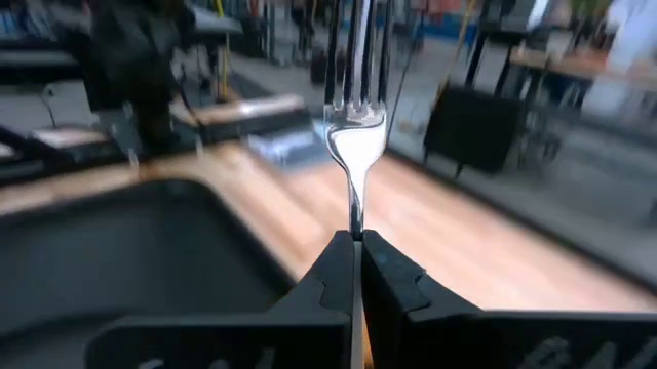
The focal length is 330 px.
point 384,286 camera depth ... 0.072 metres
estimated depth of point 148,108 ... 0.522 metres
estimated depth of point 126,269 ... 0.351 metres
sensor-to-point 537,134 distance ... 2.579 metres
